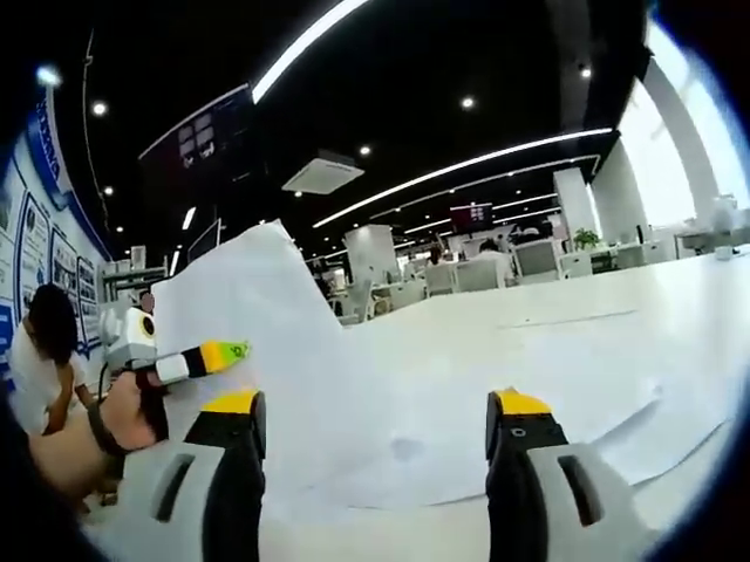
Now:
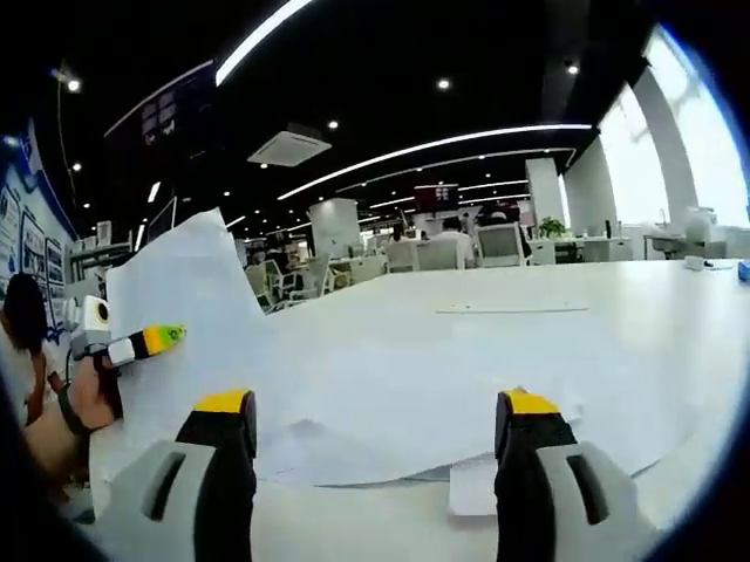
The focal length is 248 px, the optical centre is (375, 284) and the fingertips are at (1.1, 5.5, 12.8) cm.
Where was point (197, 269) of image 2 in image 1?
[259, 282]
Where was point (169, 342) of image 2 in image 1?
[231, 359]
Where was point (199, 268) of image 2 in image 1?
[262, 281]
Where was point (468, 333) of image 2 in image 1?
[519, 346]
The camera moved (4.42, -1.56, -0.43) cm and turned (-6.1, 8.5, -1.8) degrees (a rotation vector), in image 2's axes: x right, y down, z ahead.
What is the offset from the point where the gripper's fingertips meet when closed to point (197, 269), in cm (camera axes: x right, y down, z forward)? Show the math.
In image 1: (259, 282)
Lens distortion: too large to triangulate
Estimated depth ≈ 24.5 cm
Right of the camera ≈ -21.8 cm
Down from the camera ≈ -1.8 cm
From the fingertips = (right, down, depth) - fingertips = (-21.8, -1.8, 24.5) - (1.1, 5.5, 12.8) = (-22.9, -7.3, 11.7) cm
If I closed now, would that point be between the fingertips? no
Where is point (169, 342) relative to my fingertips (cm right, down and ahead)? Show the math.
In image 1: (231, 359)
Lens distortion: too large to triangulate
Estimated depth ≈ 18.5 cm
Right of the camera ≈ -21.5 cm
Down from the camera ≈ 6.0 cm
From the fingertips = (right, down, depth) - fingertips = (-21.5, 6.0, 18.5) - (1.1, 5.5, 12.8) = (-22.6, 0.5, 5.7) cm
If I closed now, would that point be between the fingertips? no
